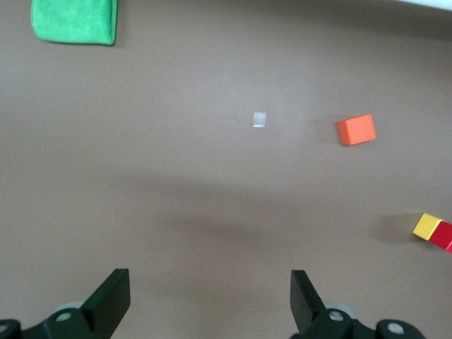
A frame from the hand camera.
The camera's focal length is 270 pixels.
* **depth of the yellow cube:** 22 inches
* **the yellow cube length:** 2 inches
